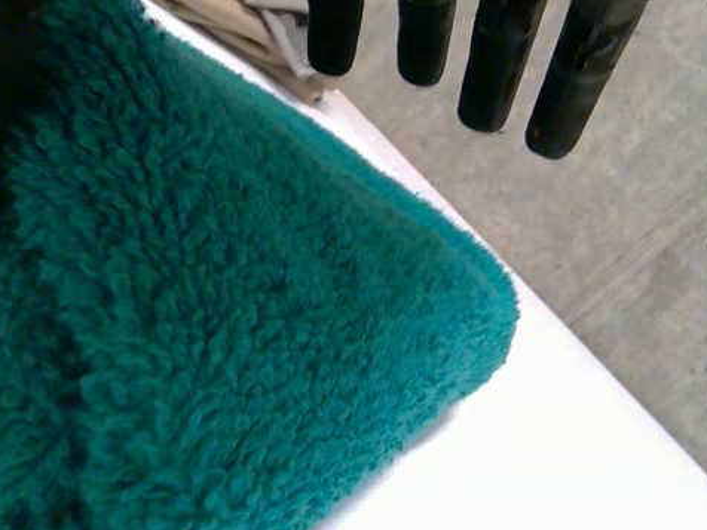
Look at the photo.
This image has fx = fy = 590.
Question: Assess if the surface at [678, 270] is at a larger distance from the camera than the surface at [614, 459]. Reply YES or NO.
Answer: YES

Question: Find the distance between the surface at [557, 232] and the camera. Reply in plain English.
Answer: In camera coordinates, the surface at [557, 232] has a depth of 64.8 centimetres.

Question: Ranking the surface at [519, 504] and the surface at [648, 453] by distance from the camera, which comes out farther? Reply in plain English.
Answer: When the surface at [519, 504] and the surface at [648, 453] are compared by camera distance, the farther is the surface at [648, 453].

Question: Which is further into the scene, the surface at [663, 132] or the surface at [525, 481]? Reply in plain English.
Answer: When the surface at [663, 132] and the surface at [525, 481] are compared by camera distance, the farther is the surface at [663, 132].

Question: What is the distance between the surface at [614, 459] and the surface at [525, 481], measured point to point? Reply in plain English.
Answer: A straight line from the surface at [614, 459] to the surface at [525, 481] would be 14.4 centimetres long.

Question: So how far is the surface at [663, 132] from the surface at [648, 453]? Reply in plain English.
Answer: As the crow flies, the surface at [663, 132] to the surface at [648, 453] is 33.5 centimetres.

